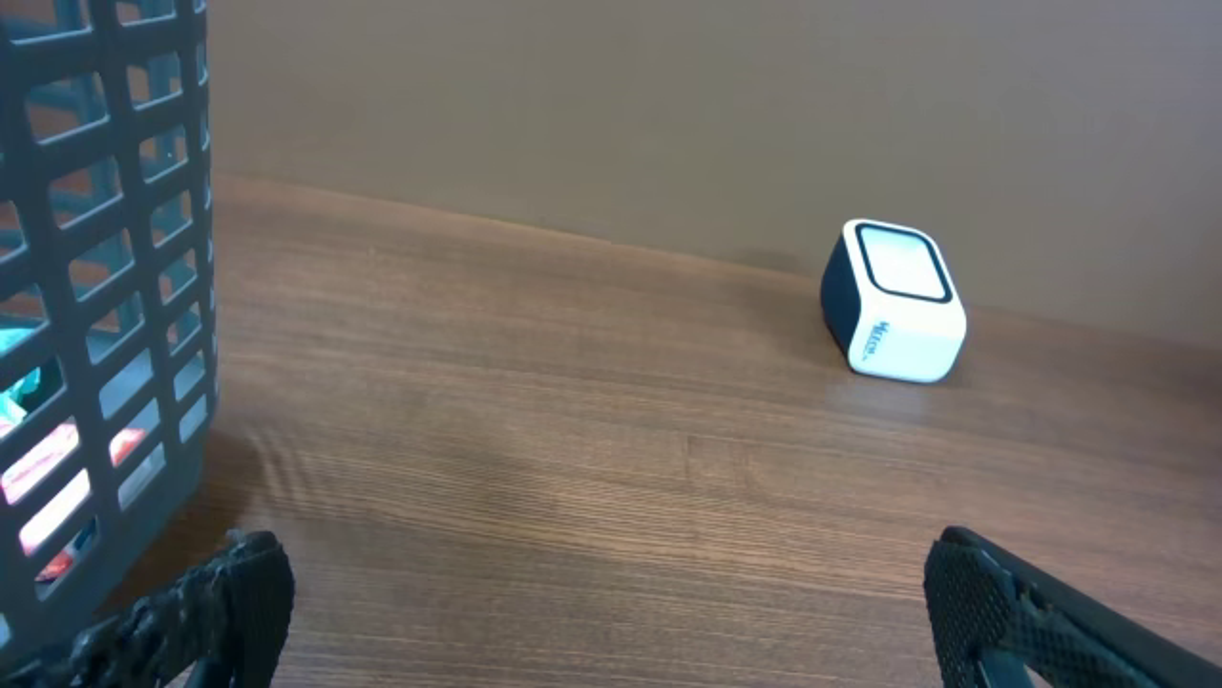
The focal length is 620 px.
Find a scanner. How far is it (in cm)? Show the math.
Location: (894, 302)
Edges: (822, 290), (965, 313)
Size in pixels = √((965 − 822)² + (313 − 290)²) = 145 px
Physical size ≈ 11.4 cm
Distance from the camera = focal length × physical size / size in pixels = 620 × 11.4 / 145 = 48.7 cm
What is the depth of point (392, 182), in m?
0.598
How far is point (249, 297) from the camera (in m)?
0.429
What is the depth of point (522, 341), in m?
0.447
